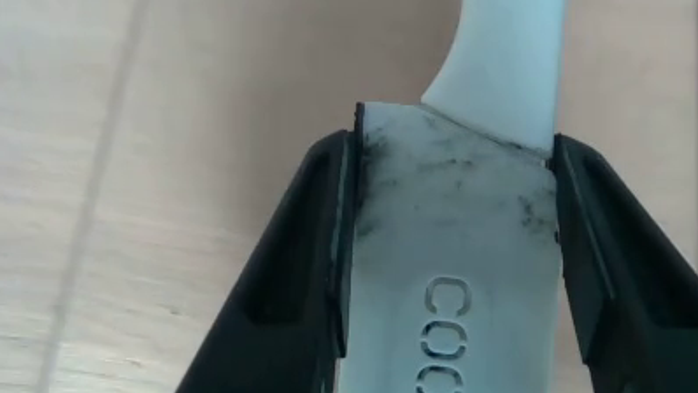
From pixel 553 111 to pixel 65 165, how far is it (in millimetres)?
139

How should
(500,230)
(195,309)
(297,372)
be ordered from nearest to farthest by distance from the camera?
(297,372), (500,230), (195,309)

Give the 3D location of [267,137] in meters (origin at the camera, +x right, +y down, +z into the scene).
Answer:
(-0.024, -0.018, 0.177)

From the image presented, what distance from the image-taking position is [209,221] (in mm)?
173

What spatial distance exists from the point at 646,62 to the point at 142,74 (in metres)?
0.16

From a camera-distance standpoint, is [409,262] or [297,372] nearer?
[297,372]

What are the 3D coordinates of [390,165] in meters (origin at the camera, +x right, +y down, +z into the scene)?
(0.008, -0.006, 0.116)

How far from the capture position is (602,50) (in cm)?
17.8

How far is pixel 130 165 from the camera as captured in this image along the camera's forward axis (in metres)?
0.18

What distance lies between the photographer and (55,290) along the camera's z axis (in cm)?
17.0

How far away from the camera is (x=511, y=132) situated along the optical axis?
0.11 meters

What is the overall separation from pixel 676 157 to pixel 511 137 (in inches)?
3.60

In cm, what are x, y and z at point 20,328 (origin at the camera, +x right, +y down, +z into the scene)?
(-8.9, 3.6, 16.9)

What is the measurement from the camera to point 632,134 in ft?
0.57

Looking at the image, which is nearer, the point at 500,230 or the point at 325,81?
the point at 500,230

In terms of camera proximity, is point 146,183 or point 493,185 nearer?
point 493,185

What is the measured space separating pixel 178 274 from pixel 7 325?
4.6 cm

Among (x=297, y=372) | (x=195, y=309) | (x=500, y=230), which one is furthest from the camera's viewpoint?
(x=195, y=309)

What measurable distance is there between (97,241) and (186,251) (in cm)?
2.5

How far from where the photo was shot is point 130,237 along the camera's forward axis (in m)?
0.17

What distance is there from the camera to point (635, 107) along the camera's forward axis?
0.17 m

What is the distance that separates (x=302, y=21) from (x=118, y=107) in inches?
2.42

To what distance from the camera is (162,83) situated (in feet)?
0.59
